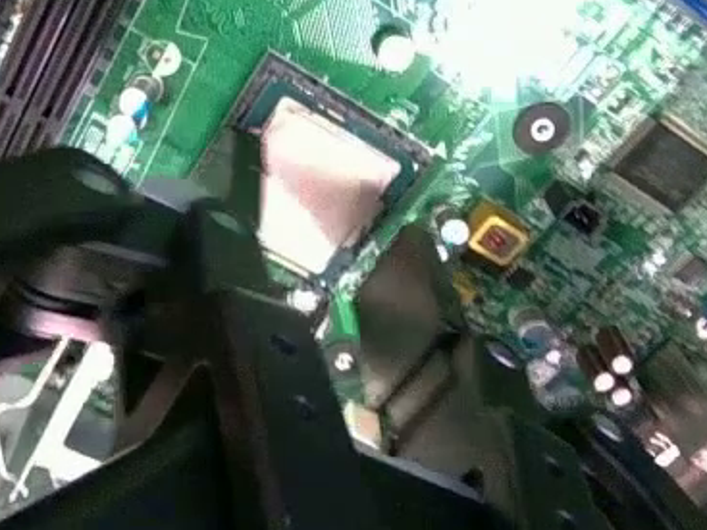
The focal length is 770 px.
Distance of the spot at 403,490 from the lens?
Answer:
~8.9 cm.
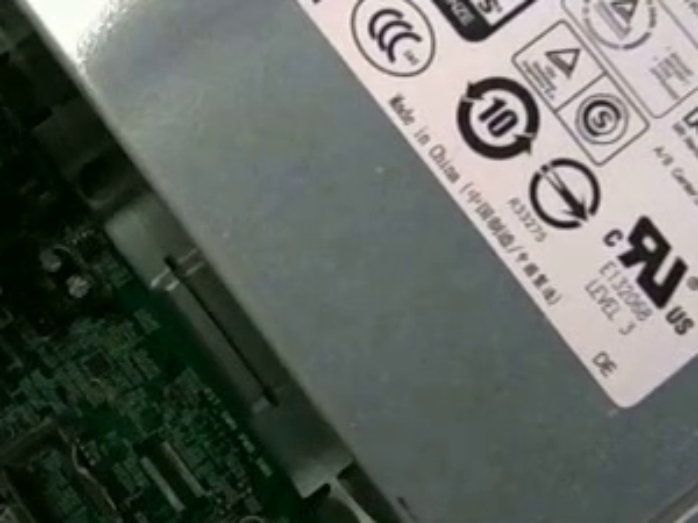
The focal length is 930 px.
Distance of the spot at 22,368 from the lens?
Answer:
~20.5 cm.
